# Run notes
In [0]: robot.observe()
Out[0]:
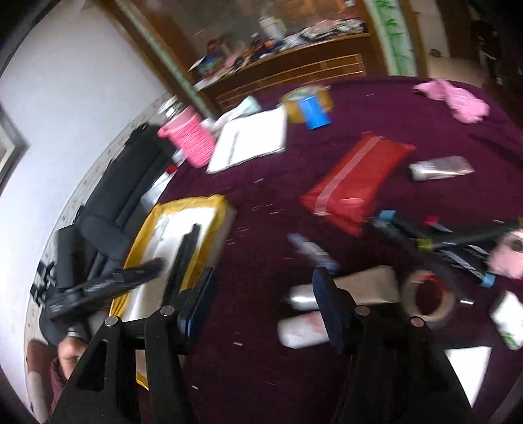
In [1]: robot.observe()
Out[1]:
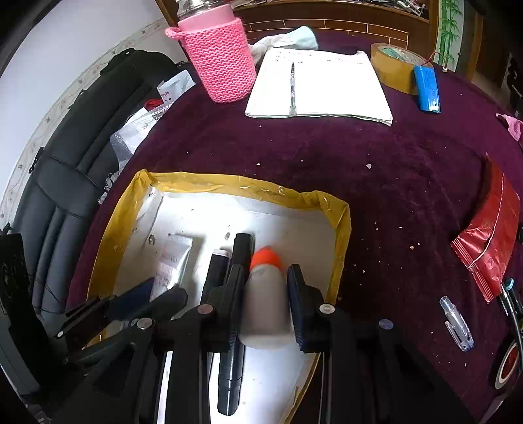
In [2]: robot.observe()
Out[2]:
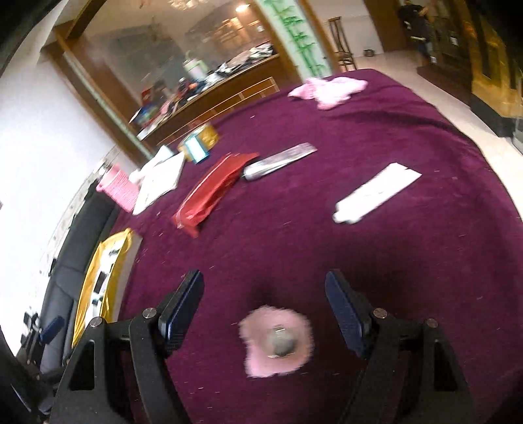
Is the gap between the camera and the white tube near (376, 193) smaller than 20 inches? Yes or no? Yes.
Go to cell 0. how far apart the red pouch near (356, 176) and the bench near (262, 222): Roughly 5.4 inches.
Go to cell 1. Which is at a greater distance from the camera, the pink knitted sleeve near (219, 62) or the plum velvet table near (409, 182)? The pink knitted sleeve.
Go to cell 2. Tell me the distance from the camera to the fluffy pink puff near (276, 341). Roughly 4.7 inches.
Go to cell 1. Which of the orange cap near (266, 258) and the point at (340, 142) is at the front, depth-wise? The orange cap near (266, 258).
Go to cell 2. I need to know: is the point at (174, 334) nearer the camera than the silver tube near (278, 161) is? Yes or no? Yes.
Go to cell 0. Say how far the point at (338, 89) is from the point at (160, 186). Roughly 40.2 inches.
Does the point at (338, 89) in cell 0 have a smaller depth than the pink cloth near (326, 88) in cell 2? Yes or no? No.
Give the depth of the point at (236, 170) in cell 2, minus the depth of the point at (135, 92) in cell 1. -17.9 inches.
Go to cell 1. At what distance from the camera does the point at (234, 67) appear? Roughly 7.7 inches.
